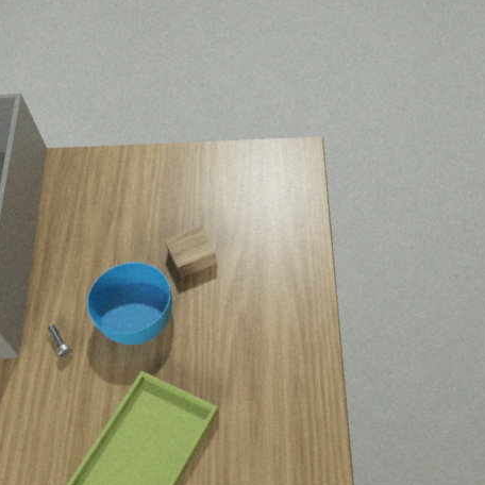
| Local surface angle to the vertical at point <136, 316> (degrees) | 90 |
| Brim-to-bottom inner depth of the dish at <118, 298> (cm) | 3.4 |
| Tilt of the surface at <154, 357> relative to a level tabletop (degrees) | 0 |
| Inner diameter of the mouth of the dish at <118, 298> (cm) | 8.5 |
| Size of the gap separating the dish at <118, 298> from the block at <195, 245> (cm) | 2.1 |
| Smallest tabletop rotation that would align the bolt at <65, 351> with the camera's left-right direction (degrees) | 59 |
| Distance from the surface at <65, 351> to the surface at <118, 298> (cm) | 8.1 |
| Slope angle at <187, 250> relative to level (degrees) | 0 |
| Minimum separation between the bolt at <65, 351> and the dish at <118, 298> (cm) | 3.5 |
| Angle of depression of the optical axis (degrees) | 55 |
